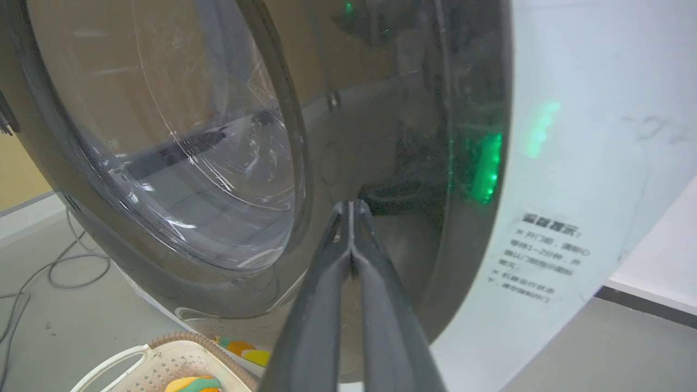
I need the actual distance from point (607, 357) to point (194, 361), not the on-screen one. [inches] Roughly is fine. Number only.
32
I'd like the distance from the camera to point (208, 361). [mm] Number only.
363
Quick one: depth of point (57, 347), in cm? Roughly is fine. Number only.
48
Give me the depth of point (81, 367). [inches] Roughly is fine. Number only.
18
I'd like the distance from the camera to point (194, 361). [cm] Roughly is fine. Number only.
37
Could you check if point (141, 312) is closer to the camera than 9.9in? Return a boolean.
false
